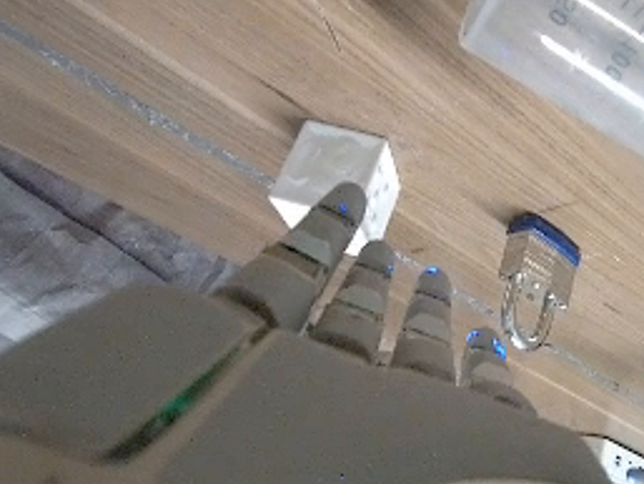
Estimate the distance between the camera and the spot at pixel (199, 247). Give it in cm. -> 69.9 centimeters
How far are the spot at pixel (382, 229) and the spot at pixel (439, 171) from each other in cm? -> 5.0 centimeters
Estimate how far from the lens the spot at pixel (226, 73) is. Give it in cm. -> 34.5 centimeters
